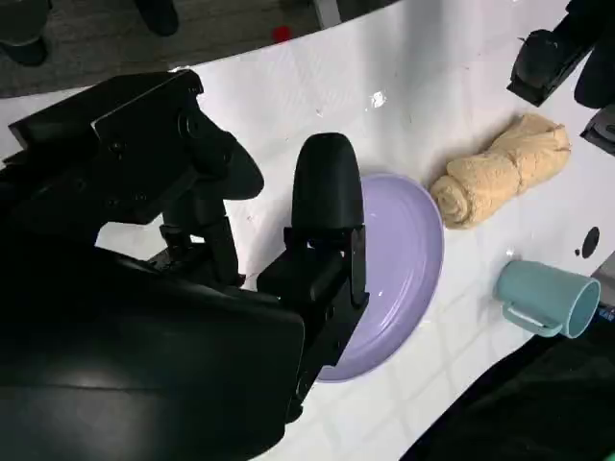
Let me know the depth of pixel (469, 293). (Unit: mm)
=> I'd estimate 501 mm.
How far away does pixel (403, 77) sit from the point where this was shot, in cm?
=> I'd say 33.5 cm.
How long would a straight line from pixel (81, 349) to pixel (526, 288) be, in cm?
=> Best guess: 56.1 cm.
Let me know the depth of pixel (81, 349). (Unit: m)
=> The depth is 0.052 m.
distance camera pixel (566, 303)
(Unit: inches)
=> Pixel (566, 303) sits about 18.2 in away.
